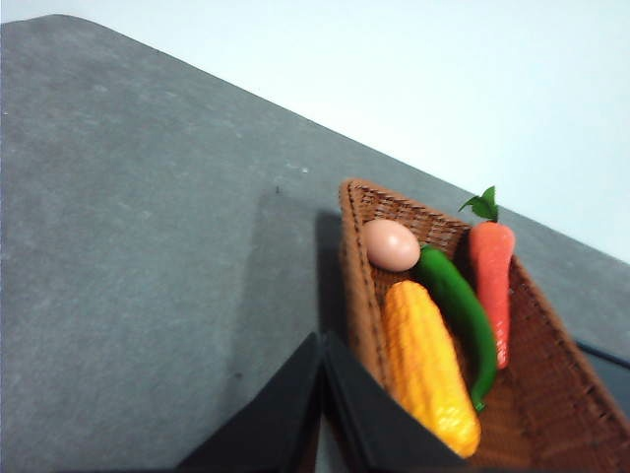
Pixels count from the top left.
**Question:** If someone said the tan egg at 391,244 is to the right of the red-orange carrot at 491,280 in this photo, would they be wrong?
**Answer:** yes

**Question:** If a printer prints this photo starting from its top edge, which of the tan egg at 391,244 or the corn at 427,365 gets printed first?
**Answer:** the tan egg

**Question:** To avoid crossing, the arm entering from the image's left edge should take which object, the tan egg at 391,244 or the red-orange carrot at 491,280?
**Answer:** the tan egg

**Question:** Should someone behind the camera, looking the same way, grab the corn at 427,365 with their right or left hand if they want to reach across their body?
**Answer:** left

